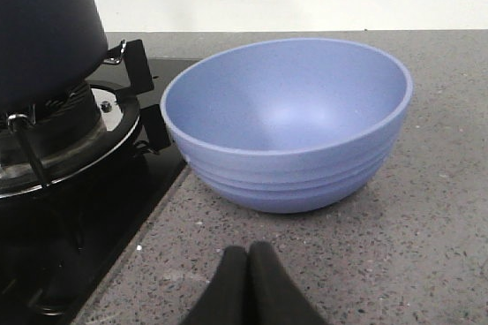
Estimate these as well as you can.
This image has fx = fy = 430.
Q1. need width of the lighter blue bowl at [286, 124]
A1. 0.116 m

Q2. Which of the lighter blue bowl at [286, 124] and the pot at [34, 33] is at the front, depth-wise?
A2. the pot

